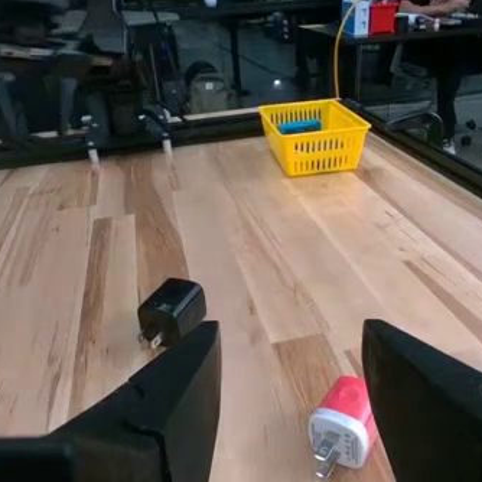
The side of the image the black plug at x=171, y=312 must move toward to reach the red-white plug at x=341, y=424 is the right.
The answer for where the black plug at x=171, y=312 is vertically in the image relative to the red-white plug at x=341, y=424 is up.
